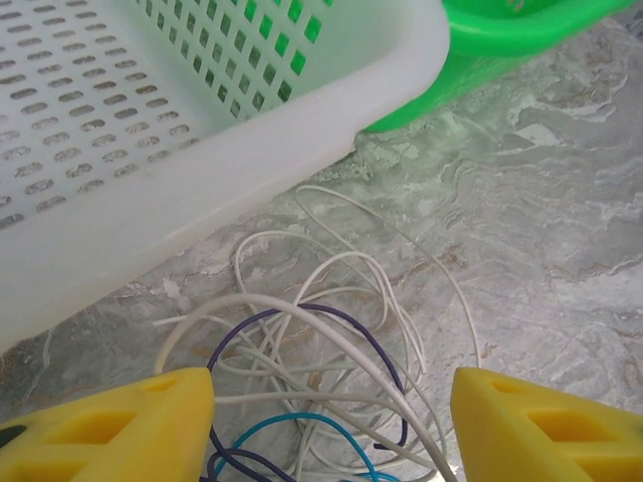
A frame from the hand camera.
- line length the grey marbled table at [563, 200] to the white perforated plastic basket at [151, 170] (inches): 10
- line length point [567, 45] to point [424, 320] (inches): 12
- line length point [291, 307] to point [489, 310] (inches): 4
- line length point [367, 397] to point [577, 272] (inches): 6
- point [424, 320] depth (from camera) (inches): 7
